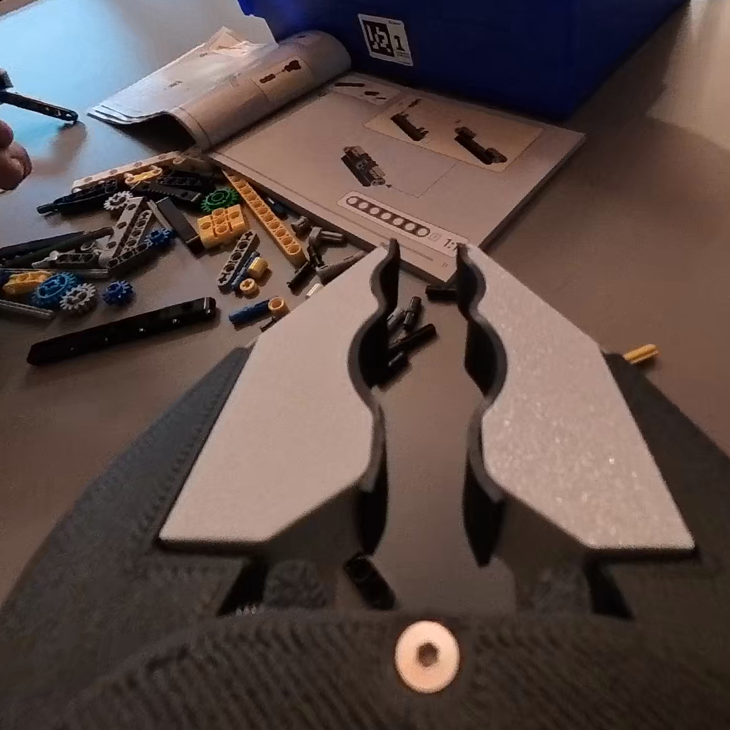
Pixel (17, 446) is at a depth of 24.4cm.
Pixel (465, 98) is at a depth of 31.3cm.
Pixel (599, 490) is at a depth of 6.9cm.
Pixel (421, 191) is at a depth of 26.5cm.
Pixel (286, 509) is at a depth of 7.2cm.
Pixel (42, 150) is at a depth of 40.1cm.
